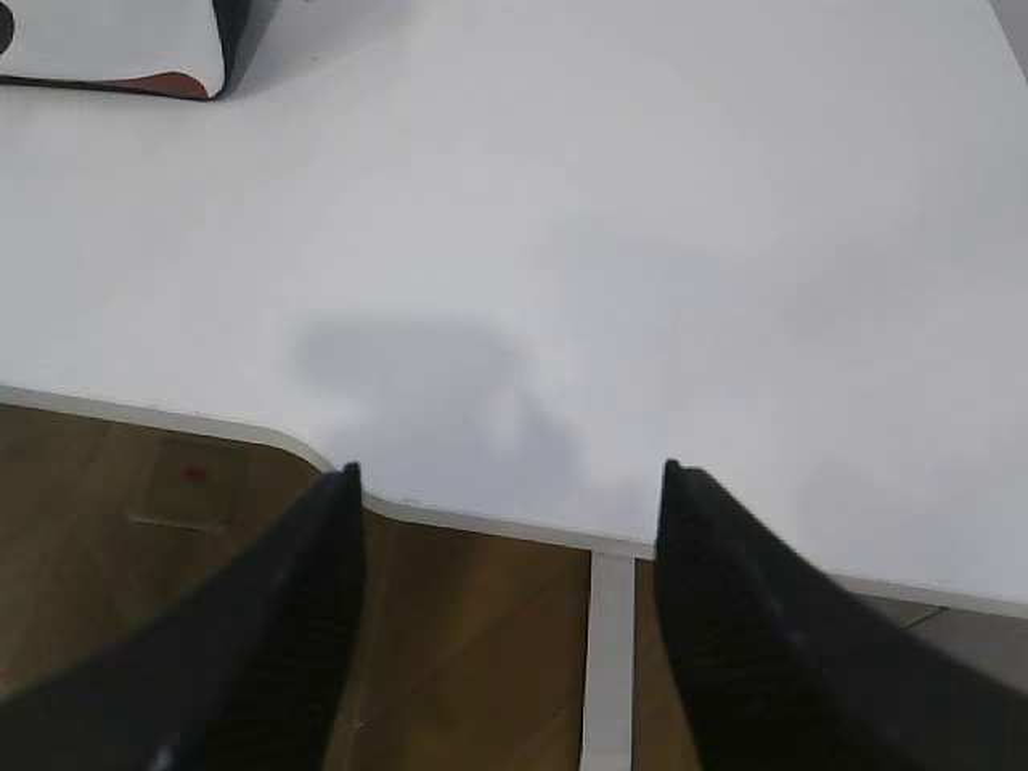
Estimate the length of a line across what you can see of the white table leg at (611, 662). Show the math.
Real span ≈ 6.8 cm
Edge pixels: (587, 661), (634, 664)
Span in the image = sqrt((634 - 587)^2 + (664 - 661)^2) = 47 px
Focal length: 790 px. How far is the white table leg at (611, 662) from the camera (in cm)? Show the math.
Depth = focal length * real span / span in the image = 790 * 6.8 / 47 = 114.3 cm
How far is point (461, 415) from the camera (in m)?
0.369
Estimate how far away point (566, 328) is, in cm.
40.7
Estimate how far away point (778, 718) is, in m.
0.074
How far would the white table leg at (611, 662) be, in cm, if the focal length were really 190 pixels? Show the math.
Depth = focal length * real span / span in the image = 190 * 6.8 / 47 = 27.5 cm
